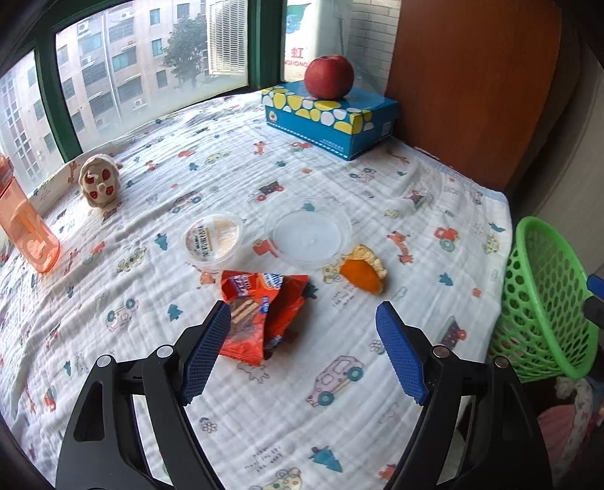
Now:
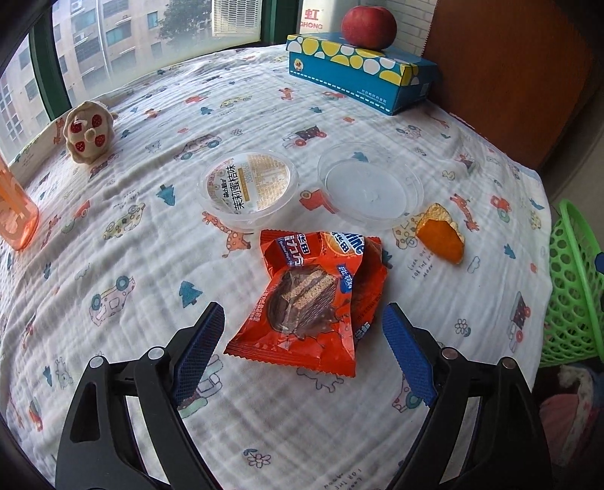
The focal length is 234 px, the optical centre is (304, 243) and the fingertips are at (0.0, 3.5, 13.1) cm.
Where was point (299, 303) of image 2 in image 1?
[235, 320]
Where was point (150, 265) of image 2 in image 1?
[149, 292]
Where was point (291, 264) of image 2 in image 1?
[239, 294]
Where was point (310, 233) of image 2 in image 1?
[252, 274]
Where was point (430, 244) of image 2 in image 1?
[351, 279]
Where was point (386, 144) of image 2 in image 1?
[335, 191]
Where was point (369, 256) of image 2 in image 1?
[289, 290]
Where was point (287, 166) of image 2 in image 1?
[238, 226]
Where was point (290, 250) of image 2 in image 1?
[238, 285]
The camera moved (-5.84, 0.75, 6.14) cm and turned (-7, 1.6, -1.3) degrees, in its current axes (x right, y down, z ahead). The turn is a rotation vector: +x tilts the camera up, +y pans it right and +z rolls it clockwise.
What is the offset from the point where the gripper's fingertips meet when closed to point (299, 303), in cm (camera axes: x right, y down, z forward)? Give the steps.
In image 1: (235, 320)
Lens distortion: too large to triangulate
Estimated depth ≈ 11.6 cm
Right of the camera = (x − centre x) × depth ÷ focal length = (299 − 304) × 11.6 ÷ 234 = -0.2 cm
Down from the camera = (y − centre y) × depth ÷ focal length = (303 − 243) × 11.6 ÷ 234 = 3.0 cm
Offset = (right, down, depth) − fingertips = (-0.2, 3.0, 11.6) − (0.0, 3.5, 13.1) = (-0.2, -0.5, -1.5) cm
If I closed now, would that point be between the fingertips? yes
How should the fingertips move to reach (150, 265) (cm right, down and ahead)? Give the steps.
In image 1: (149, 292)
Lens distortion: too large to triangulate
Estimated depth ≈ 14.3 cm
Right of the camera ≈ -11.3 cm
Down from the camera ≈ 1.6 cm
Offset = (right, down, depth) − fingertips = (-11.3, 1.6, 14.3) − (0.0, 3.5, 13.1) = (-11.3, -1.9, 1.2) cm
If I closed now, would that point be between the fingertips? no
